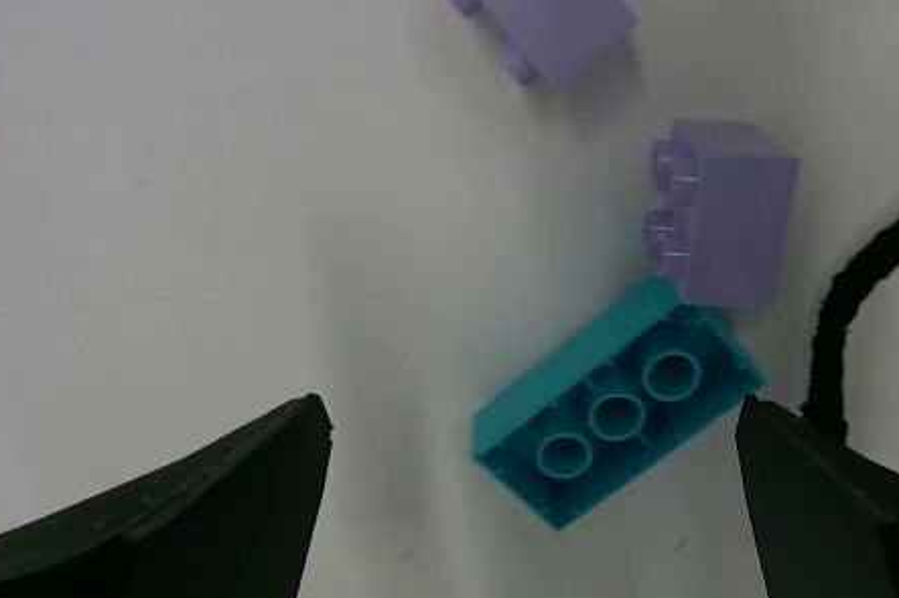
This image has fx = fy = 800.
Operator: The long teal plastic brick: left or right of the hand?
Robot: Right
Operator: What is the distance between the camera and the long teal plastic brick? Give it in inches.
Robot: 7.1 inches
